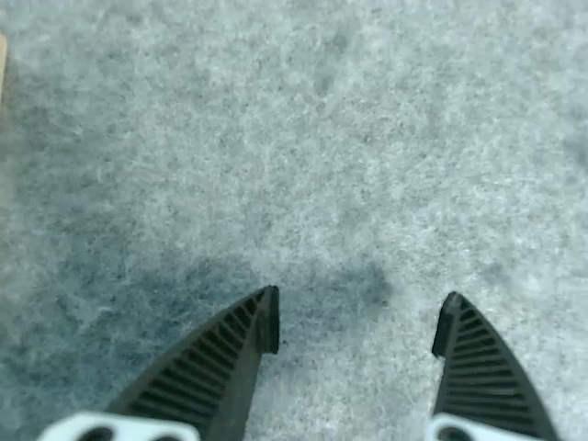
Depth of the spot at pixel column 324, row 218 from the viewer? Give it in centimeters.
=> 14.8 centimeters.
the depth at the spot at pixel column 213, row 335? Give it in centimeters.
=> 10.2 centimeters.
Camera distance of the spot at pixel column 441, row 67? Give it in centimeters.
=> 16.2 centimeters.
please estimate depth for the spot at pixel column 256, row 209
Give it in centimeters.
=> 14.8 centimeters.
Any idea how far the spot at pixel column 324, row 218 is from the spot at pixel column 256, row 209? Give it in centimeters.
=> 2.5 centimeters.
